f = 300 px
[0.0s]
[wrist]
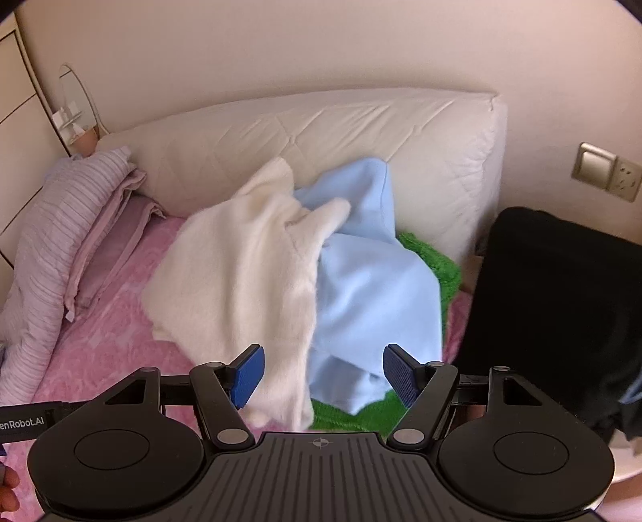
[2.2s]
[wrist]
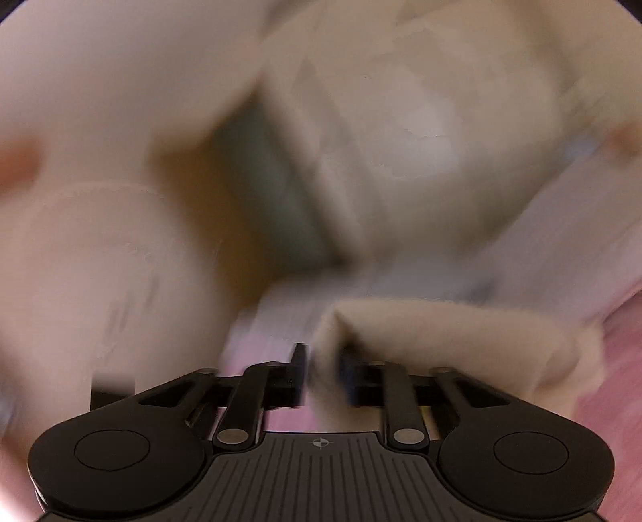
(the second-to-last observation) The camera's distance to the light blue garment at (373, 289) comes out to two hundred eighty-six millimetres.
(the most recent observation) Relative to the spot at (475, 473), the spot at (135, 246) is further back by four hundred forty-nine millimetres.
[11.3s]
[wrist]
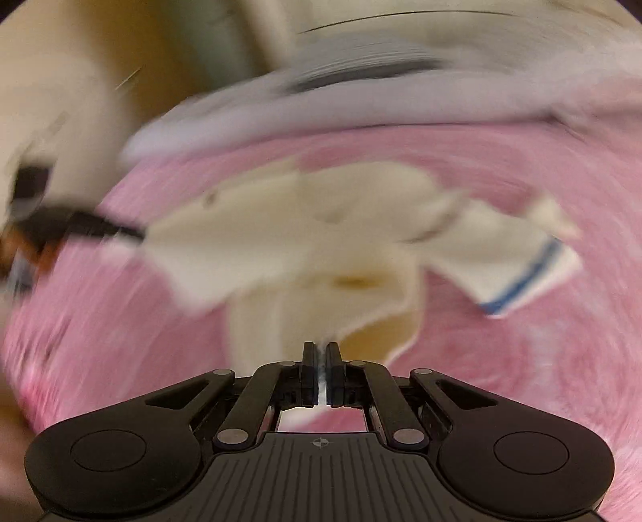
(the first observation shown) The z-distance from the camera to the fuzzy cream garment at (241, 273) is two hundred ninety-one millimetres.
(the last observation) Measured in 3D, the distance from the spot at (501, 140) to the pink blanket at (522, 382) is four hundred thirty-two millimetres.
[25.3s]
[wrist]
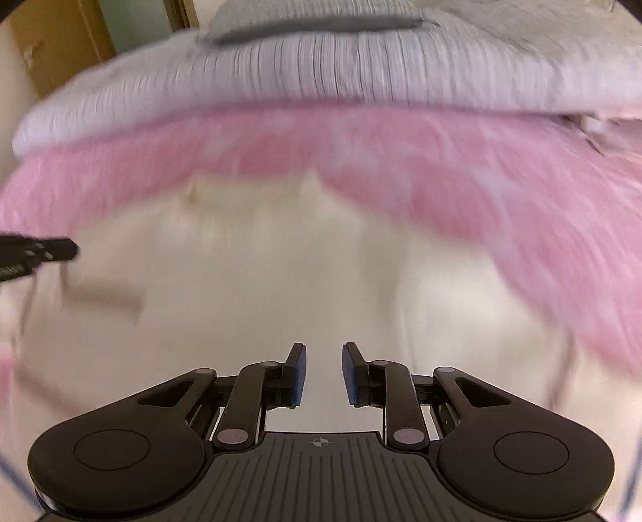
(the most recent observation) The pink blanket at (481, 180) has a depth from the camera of two hundred forty-eight millimetres.
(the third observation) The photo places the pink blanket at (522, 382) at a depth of one hundred ninety millimetres.
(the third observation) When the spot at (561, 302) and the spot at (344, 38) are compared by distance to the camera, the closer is the spot at (561, 302).
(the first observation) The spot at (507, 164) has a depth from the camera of four hundred forty-nine millimetres.
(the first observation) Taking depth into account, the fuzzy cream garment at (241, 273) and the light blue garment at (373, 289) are one hundred thirty-two millimetres apart.
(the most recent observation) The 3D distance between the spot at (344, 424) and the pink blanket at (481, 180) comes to two hundred fifty millimetres.
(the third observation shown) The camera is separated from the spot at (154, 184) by seven hundred seventy-five millimetres.
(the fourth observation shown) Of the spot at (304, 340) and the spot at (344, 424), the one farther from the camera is the spot at (304, 340).
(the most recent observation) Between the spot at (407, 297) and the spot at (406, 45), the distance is three hundred fifty-one millimetres.
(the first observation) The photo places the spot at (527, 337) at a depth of two hundred eighty-five millimetres.
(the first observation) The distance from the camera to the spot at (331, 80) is four hundred seventy-seven millimetres.
